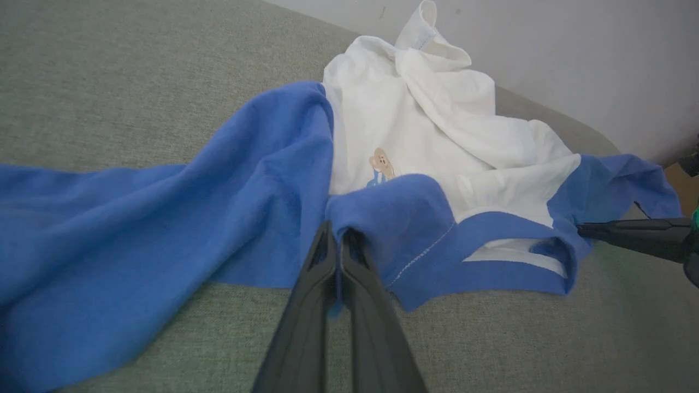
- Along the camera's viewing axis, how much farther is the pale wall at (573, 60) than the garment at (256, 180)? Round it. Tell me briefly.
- Approximately 16 inches.
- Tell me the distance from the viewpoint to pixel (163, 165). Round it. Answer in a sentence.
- It's roughly 5 inches from the lens.
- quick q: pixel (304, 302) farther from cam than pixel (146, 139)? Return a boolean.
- False
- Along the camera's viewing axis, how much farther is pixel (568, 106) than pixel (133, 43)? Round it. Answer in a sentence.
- Pixel (568, 106) is 18 inches farther back.
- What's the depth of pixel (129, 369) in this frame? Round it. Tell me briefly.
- Around 4 inches.
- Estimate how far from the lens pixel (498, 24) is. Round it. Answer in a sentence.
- It's 19 inches away.
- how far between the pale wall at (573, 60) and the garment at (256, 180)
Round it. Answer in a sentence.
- It comes to 28 inches.
